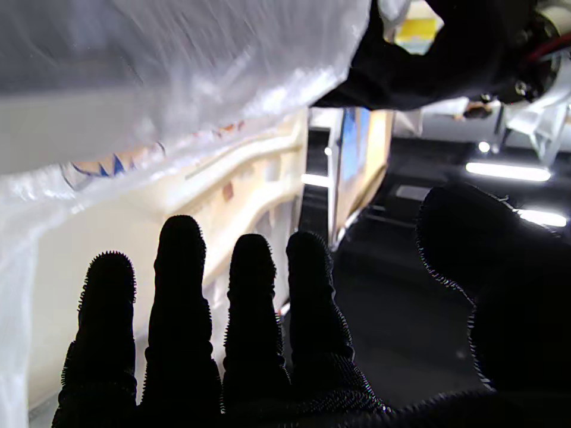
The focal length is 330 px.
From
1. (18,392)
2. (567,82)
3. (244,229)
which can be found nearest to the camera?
(567,82)

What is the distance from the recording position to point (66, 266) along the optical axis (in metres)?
0.45

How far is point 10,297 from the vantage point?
1.279ft

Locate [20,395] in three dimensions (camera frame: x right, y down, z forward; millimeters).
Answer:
(-379, 260, 437)

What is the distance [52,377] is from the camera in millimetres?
475

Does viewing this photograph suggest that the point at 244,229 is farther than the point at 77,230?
Yes

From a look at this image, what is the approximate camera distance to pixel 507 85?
26.3 centimetres

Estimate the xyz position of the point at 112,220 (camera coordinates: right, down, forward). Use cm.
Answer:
(-27.3, 1.0, 49.8)

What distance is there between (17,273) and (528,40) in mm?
574

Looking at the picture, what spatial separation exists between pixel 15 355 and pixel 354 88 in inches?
21.12

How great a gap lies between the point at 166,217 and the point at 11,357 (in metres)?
0.30

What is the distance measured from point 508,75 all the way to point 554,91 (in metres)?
0.04

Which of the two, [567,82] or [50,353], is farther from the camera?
[50,353]

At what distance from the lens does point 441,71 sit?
0.771ft

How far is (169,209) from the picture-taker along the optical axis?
1.964 ft

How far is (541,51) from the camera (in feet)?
0.79

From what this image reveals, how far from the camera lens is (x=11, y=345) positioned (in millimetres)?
408

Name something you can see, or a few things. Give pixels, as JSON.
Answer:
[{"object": "bag", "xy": [92, 77]}]
